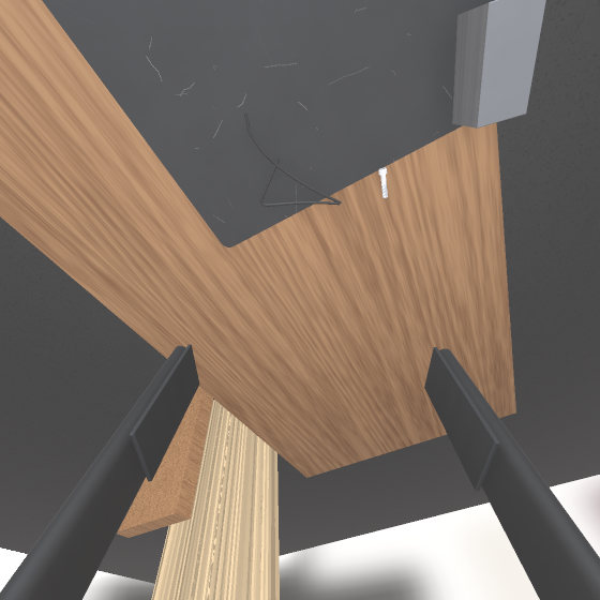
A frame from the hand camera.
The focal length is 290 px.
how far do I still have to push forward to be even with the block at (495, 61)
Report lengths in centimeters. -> about 24.5 cm
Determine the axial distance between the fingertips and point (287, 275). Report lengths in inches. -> about 12.4 in
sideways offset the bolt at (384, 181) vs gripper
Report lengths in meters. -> right by 0.085 m
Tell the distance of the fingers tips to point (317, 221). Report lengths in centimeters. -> about 30.7 cm
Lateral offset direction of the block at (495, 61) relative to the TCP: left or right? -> right
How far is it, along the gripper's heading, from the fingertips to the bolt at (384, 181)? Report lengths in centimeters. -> about 29.7 cm
